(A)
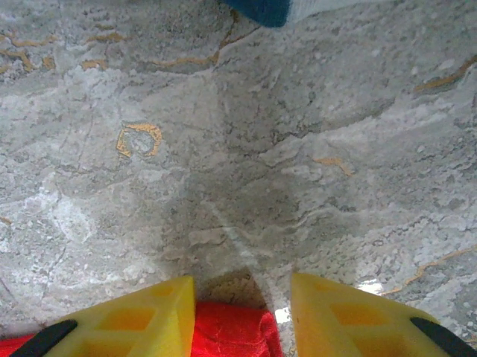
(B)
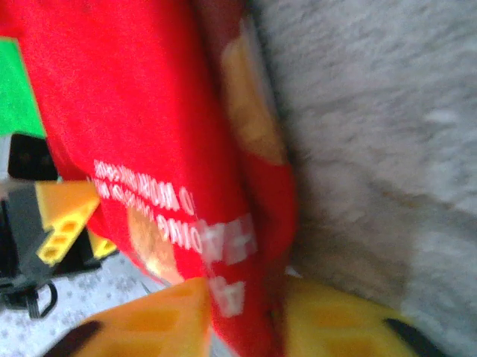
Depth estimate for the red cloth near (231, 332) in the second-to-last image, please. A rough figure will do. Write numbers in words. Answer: Nine centimetres
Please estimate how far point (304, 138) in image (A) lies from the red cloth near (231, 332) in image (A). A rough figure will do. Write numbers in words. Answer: Six centimetres
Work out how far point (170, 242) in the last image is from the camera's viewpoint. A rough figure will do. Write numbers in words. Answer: Eleven centimetres
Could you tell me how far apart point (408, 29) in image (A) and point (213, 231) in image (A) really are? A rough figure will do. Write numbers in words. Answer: Eight centimetres
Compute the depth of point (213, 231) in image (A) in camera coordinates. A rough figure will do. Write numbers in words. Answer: Nine centimetres
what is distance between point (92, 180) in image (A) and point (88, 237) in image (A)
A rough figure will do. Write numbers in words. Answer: Two centimetres
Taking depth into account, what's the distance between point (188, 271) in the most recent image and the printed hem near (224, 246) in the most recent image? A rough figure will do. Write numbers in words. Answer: Four centimetres
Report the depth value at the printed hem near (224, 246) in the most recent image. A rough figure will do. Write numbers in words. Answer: Seven centimetres
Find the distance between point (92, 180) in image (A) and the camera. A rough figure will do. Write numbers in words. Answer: Nine centimetres
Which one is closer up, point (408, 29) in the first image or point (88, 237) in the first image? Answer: Point (408, 29) in the first image
